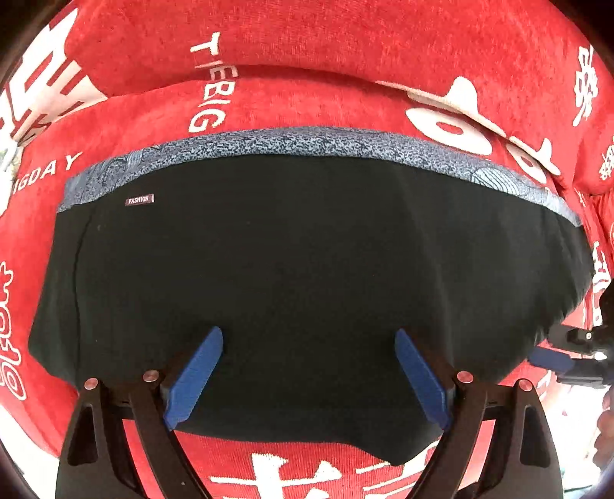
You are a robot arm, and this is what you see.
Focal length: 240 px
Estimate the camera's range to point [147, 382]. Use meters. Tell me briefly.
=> The estimated depth of point [147, 382] from the camera is 0.064 meters.
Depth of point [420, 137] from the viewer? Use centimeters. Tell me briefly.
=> The camera sees point [420, 137] at a depth of 18.8 centimeters.
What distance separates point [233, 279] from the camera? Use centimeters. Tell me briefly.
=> In this image, the depth of point [233, 279] is roughly 12.0 centimeters.
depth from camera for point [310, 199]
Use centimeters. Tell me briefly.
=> The distance from the camera to point [310, 199] is 13.4 centimeters.
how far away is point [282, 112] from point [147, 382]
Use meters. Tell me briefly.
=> The segment joining point [147, 382] and point [282, 112] has a length of 0.212 meters.
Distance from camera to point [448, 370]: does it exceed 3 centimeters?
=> yep
